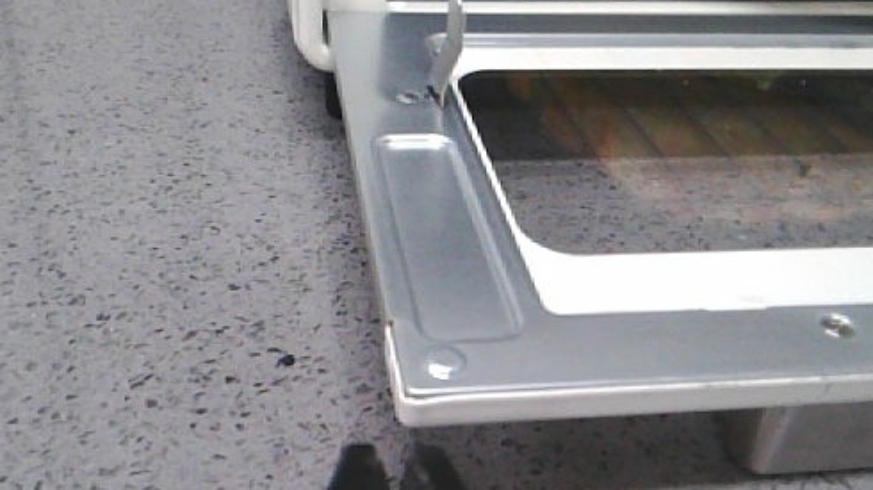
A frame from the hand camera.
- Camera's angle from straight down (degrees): 56
